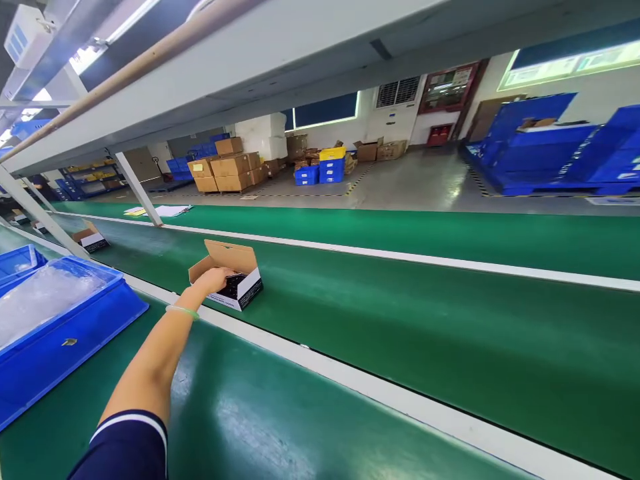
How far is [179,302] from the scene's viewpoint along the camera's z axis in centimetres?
36.3

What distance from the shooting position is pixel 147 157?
19.183 feet

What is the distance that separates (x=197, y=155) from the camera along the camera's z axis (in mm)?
4326

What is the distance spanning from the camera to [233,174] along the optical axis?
334.8 cm

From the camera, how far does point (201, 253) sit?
743mm

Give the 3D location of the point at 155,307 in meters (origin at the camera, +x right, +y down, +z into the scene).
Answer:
(-0.431, 0.257, 0.466)

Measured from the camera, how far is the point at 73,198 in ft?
15.644

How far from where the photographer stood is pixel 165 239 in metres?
0.841

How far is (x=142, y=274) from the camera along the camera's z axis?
0.589 metres

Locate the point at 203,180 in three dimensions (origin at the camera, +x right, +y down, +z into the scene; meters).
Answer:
(-1.949, -1.445, 3.328)

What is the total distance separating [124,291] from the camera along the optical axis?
0.375 metres
